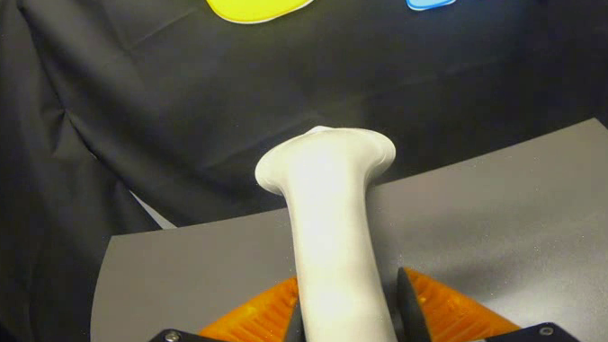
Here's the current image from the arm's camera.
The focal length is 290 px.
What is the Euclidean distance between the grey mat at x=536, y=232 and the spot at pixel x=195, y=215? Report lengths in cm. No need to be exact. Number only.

79

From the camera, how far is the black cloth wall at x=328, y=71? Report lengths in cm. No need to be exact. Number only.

54

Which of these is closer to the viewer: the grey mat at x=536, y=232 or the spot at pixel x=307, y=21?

grey mat at x=536, y=232

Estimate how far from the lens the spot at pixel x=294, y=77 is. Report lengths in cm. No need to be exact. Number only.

55

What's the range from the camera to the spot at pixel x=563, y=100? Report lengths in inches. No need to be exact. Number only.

21

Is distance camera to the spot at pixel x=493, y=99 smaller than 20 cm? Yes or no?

no

